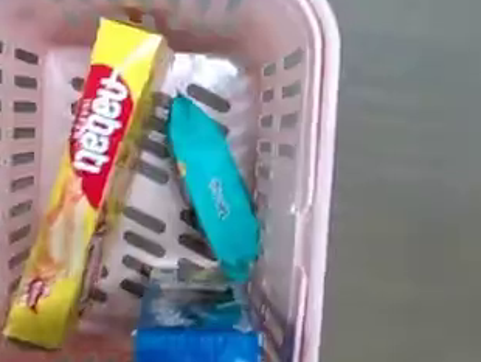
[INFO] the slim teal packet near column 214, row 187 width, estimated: 1.5 inches
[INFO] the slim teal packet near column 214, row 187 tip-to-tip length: 5.0 inches
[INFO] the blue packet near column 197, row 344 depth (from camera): 10.8 inches
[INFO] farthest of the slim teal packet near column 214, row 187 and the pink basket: The slim teal packet
